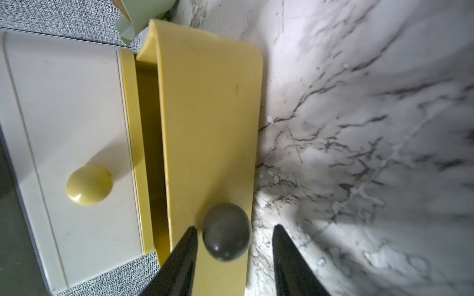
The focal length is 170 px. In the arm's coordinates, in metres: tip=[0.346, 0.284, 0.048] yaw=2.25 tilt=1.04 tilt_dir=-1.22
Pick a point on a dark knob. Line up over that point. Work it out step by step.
Dark knob: pixel (227, 232)
Spot straight below the gripper: (232, 238)
Error right in the picture ~ 0.007 m, ignoring height (the point only appears left of the landing spot because of the viewpoint)
Error up in the picture ~ 0.011 m
Picture right, in the arm's axes = (cos(yaw), sin(yaw)) = (cos(2.25), sin(2.25)) = (-0.628, 0.778)
Picture up, in the arm's axes = (-sin(yaw), cos(yaw)) = (-0.778, -0.628)
Move = error right * picture right + error up * picture up = 0.007 * (-0.628, 0.778) + 0.011 * (-0.778, -0.628) = (-0.013, -0.001) m
New position = tip + move = (0.346, 0.284) + (-0.013, -0.001) = (0.333, 0.283) m
Length of the move = sqrt((-0.013)**2 + (-0.001)**2) = 0.013 m
Lined up to begin with (within 0.02 m)? 0.013 < 0.02, so yes
